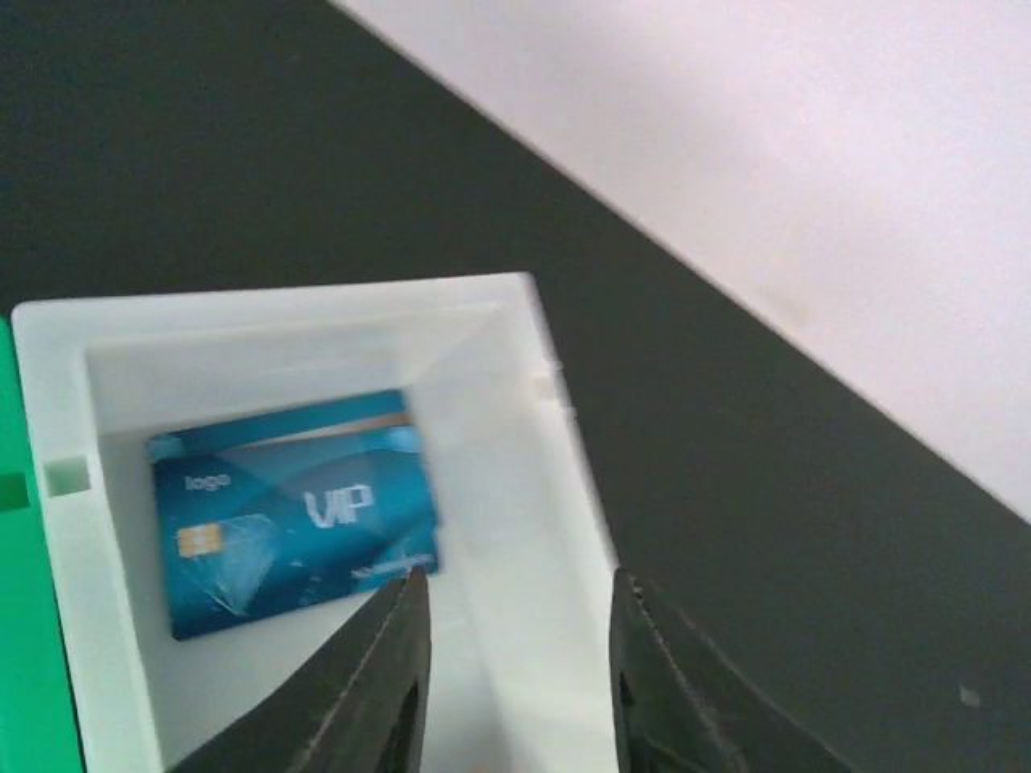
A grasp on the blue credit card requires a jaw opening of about 8.6 centimeters.
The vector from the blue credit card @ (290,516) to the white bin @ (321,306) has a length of 8.4 centimeters.
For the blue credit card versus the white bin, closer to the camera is the white bin.
